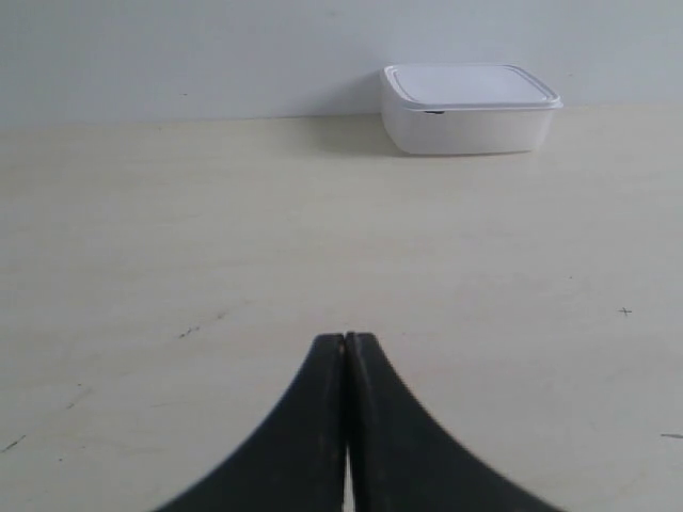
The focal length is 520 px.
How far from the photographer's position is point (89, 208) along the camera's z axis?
476mm

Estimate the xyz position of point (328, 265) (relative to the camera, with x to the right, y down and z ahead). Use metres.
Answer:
(-0.009, 0.026, 0.423)

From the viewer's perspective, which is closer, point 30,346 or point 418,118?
point 30,346

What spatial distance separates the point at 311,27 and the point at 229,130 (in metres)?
0.150

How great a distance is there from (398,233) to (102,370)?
0.838ft

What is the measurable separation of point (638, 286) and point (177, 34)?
1.672 ft

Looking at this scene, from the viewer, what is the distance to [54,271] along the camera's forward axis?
405mm

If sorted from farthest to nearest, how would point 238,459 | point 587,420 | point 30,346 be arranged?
point 30,346
point 587,420
point 238,459

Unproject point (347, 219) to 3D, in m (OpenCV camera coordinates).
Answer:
(0.007, -0.012, 0.478)

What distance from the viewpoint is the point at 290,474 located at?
66 millimetres

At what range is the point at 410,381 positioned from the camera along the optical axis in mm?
333

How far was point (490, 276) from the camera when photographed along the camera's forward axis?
42.0 centimetres

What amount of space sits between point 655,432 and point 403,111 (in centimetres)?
36.4

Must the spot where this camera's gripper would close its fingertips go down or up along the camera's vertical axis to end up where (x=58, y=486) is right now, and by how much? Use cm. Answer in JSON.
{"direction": "down", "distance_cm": 9.8}

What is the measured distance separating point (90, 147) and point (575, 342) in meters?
0.506

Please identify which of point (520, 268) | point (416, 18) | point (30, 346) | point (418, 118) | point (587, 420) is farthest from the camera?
point (416, 18)

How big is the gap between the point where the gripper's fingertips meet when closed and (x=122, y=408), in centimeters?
24.0

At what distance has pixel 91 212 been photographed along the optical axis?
471 mm

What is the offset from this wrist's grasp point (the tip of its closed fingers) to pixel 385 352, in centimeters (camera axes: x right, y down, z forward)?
(2.9, 4.8, 23.1)

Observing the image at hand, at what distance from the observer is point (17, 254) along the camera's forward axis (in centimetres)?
41.9

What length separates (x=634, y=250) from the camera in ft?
1.501

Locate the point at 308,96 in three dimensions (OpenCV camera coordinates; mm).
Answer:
(-38, -167, 647)

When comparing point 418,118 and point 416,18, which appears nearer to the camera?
point 418,118

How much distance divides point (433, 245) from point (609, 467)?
0.687 feet

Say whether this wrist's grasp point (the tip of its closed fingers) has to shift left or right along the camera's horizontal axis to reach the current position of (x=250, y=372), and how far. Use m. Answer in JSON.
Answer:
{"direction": "left", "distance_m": 0.058}

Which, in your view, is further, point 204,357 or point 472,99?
point 472,99

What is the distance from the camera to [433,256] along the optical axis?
1.441 feet
